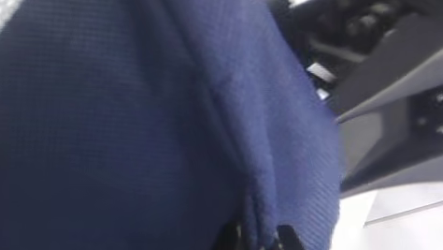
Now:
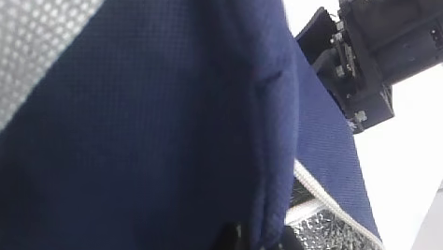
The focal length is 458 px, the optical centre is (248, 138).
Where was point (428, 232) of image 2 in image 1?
out of view
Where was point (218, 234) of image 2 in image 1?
on the gripper
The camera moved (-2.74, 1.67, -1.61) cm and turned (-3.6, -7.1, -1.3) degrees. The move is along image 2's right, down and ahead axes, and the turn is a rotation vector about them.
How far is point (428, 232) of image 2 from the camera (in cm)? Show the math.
Match in image 1: out of view, so can't triangulate
Depth by eye ~ 106.1 cm
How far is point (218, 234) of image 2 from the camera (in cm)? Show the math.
Match in image 1: it moves with the camera, so can't triangulate
Depth by eye ~ 11.1 cm
